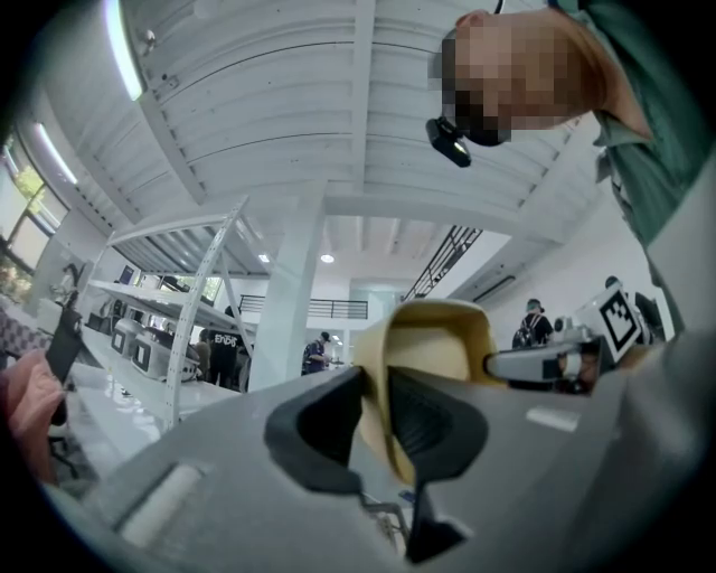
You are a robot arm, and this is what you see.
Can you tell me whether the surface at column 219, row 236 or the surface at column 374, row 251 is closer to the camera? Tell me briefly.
The surface at column 219, row 236 is in front.
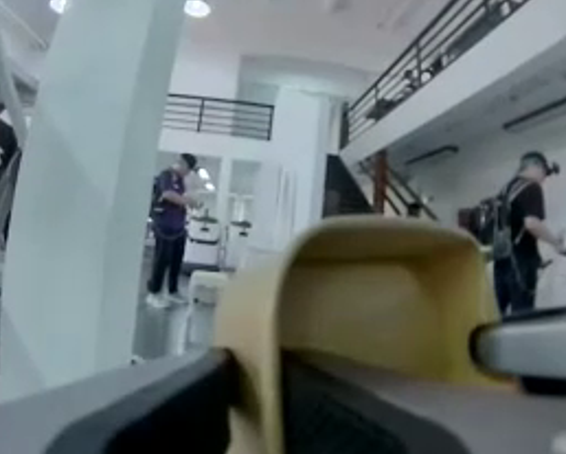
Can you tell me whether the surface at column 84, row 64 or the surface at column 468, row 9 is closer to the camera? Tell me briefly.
The surface at column 84, row 64 is in front.
